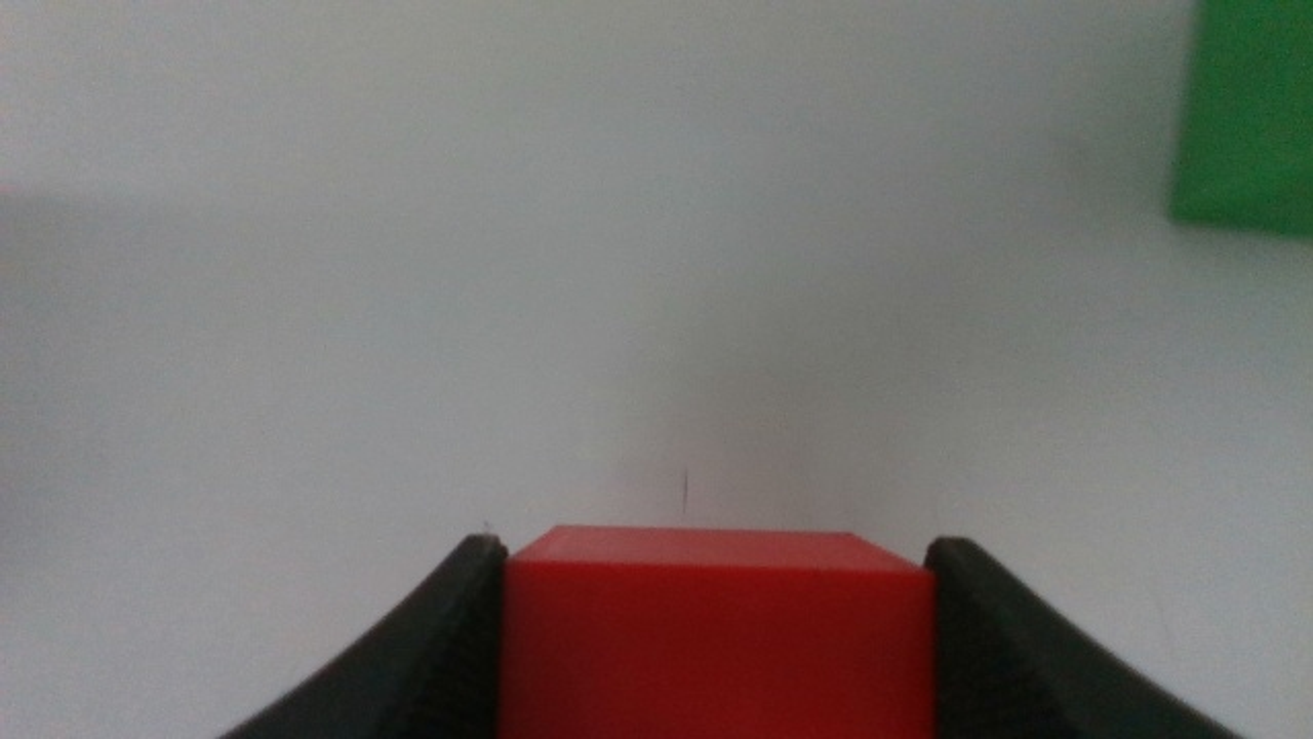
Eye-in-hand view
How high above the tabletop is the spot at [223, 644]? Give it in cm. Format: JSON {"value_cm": 0.0}
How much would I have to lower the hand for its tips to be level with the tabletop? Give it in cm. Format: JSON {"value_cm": 6.2}
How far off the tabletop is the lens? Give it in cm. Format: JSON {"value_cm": 18.2}
